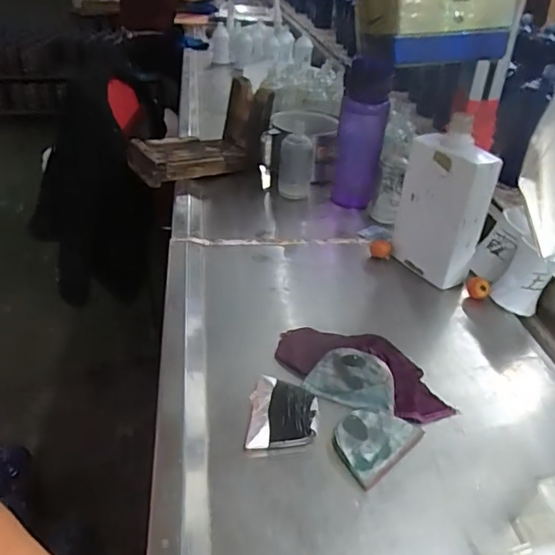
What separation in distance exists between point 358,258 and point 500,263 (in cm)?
18.5

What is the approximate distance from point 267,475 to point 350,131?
1.952 feet

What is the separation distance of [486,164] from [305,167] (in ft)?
1.071

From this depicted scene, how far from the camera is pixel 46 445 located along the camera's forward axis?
44.62 inches

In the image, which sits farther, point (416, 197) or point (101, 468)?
point (101, 468)

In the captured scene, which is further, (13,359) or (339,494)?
(13,359)

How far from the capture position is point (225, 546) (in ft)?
1.231

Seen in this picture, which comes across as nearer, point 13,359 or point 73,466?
point 73,466

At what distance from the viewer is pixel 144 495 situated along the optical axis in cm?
99.5

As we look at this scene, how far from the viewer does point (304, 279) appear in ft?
2.205

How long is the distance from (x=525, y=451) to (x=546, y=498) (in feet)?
0.331

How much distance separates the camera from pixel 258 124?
0.932m

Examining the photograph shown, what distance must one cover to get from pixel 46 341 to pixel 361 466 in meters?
1.418

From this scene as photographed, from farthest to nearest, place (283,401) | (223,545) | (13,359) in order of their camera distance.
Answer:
(13,359)
(283,401)
(223,545)

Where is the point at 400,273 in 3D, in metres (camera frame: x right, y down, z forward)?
(0.171, -0.005, 0.719)

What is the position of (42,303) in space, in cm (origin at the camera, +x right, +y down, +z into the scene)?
(-76.1, 8.5, 167.7)

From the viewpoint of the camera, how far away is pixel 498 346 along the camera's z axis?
1.982 feet

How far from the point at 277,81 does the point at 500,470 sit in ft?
3.024

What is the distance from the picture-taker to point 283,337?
56.5 cm

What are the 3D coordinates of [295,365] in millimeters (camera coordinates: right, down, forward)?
(18, 90, 529)

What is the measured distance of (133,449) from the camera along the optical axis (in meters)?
1.054

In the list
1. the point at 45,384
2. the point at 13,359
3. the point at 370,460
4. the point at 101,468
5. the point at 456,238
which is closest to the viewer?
the point at 370,460

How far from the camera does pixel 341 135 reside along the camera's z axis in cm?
87.0
